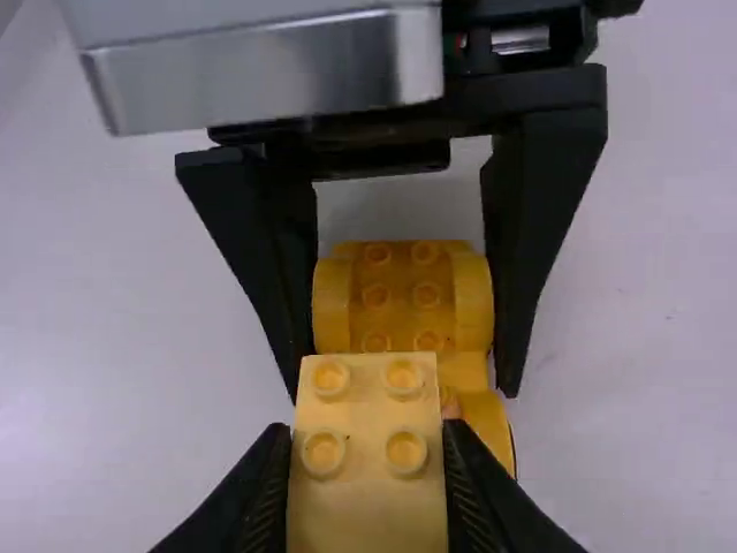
camera depth of pixel (219, 310): 18 centimetres
camera depth of pixel (410, 225): 19 centimetres
camera depth of pixel (88, 522): 14 centimetres
camera depth of pixel (408, 493): 6 centimetres
camera depth of pixel (374, 434): 9 centimetres
camera depth of pixel (508, 457): 11 centimetres
estimated depth of pixel (151, 282): 18 centimetres
